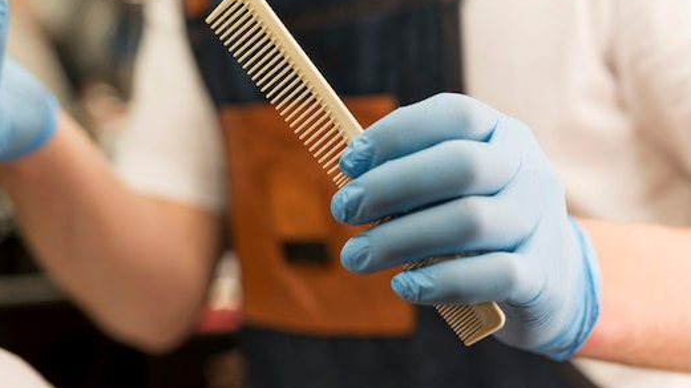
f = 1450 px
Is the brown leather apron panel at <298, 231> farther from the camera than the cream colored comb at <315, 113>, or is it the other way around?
brown leather apron panel
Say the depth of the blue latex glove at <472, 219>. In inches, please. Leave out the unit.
24.5
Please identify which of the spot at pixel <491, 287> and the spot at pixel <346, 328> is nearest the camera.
spot at pixel <491, 287>
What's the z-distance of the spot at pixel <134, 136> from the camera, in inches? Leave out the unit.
40.5
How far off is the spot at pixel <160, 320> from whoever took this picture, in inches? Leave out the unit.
39.5
